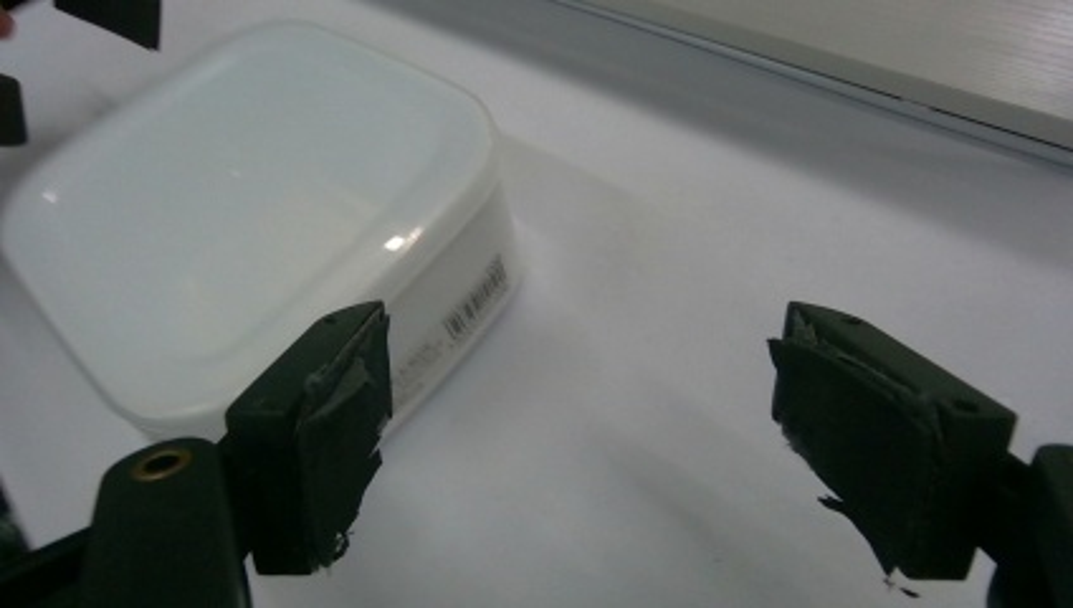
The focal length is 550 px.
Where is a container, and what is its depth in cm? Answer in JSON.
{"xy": [254, 216], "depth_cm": 14.9}
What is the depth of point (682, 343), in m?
0.172
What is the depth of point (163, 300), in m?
0.139
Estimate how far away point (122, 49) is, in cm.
32.7
